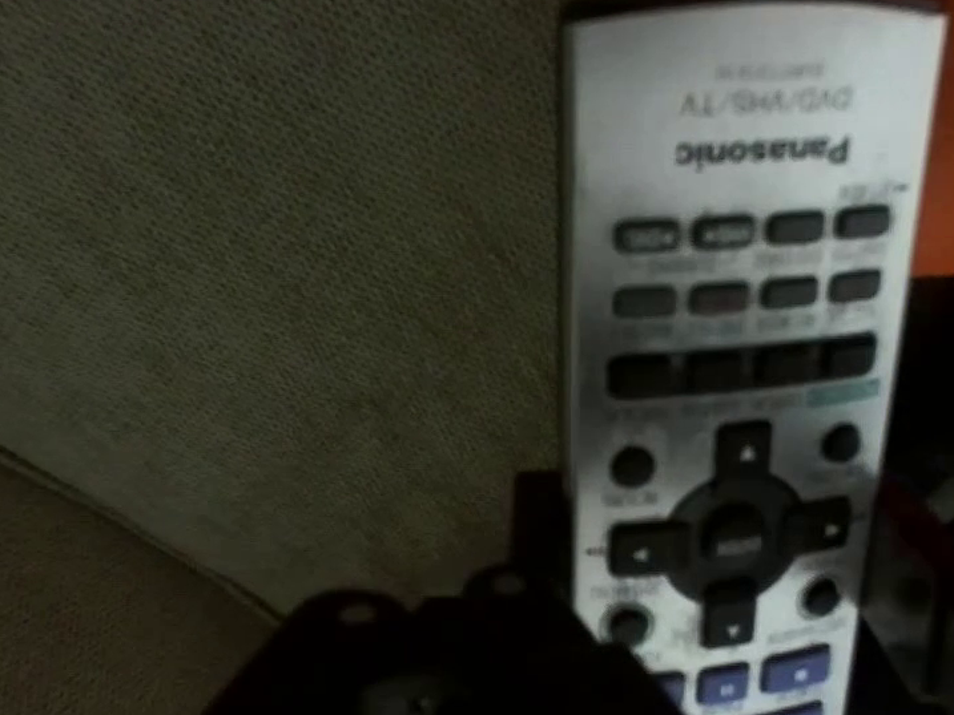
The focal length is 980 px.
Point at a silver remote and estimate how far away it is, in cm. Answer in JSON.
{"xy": [748, 102], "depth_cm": 12.4}
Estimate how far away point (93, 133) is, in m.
0.30
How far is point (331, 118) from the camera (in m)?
0.31
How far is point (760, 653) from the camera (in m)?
0.16
